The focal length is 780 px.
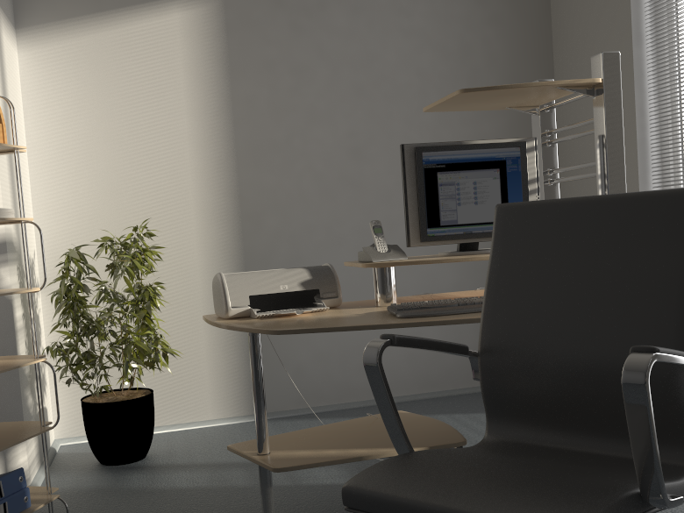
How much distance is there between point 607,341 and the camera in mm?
1589

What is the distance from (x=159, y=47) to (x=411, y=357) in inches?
86.8

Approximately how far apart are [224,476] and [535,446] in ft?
6.31

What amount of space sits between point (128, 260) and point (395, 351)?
5.41ft

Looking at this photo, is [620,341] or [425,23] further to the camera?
[425,23]

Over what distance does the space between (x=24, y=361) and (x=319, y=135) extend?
218 centimetres

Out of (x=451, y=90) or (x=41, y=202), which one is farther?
(x=451, y=90)

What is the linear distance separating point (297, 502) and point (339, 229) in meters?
1.85

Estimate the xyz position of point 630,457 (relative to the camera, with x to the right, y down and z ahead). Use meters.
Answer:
(0.59, 0.41, 1.57)

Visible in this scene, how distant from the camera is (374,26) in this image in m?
4.44

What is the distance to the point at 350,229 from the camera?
4.43 metres

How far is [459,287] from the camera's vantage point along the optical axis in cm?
458

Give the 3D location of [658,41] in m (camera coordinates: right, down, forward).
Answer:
(1.60, -1.09, 3.94)

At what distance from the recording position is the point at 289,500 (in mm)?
2944

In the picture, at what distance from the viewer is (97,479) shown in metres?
3.41

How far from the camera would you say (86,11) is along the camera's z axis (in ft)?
13.4

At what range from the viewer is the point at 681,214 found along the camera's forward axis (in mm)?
1560

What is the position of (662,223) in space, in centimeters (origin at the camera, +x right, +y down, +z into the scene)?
(66, -7, 158)

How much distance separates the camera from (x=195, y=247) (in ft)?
13.9

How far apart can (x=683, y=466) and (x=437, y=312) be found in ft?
3.13

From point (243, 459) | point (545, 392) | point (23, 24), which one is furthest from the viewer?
point (23, 24)

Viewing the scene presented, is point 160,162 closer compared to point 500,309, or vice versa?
point 500,309

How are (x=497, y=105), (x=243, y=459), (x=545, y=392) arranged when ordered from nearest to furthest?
(x=545, y=392)
(x=497, y=105)
(x=243, y=459)
